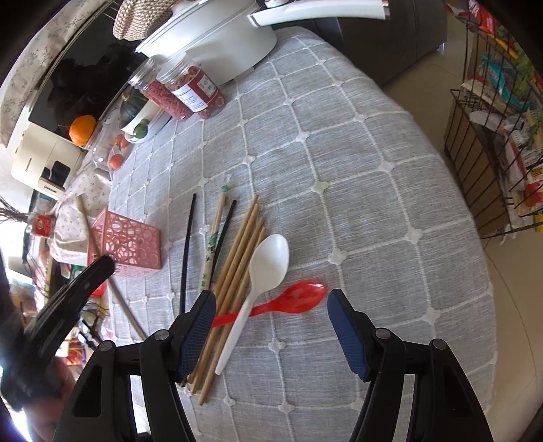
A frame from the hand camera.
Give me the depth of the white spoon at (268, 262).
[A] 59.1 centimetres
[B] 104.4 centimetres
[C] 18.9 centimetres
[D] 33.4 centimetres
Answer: C
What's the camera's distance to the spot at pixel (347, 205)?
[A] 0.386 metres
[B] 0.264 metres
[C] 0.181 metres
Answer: C
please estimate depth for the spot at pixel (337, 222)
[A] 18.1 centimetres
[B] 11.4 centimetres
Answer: A
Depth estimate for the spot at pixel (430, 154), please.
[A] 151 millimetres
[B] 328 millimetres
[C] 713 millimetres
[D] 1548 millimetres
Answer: A
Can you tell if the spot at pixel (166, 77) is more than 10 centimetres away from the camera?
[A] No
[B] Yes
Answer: B
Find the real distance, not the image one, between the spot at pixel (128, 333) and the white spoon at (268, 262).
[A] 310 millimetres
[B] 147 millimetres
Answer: A
